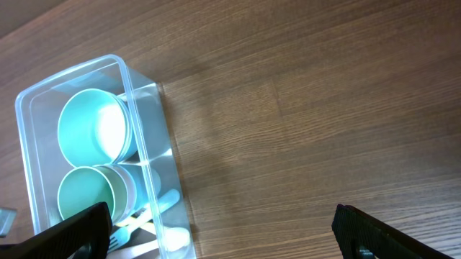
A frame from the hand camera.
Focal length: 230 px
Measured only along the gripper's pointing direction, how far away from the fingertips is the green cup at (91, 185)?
158 mm in the pointing direction.
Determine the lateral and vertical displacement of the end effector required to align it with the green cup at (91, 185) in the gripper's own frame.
The gripper should go 170 mm to the left and 113 mm down.
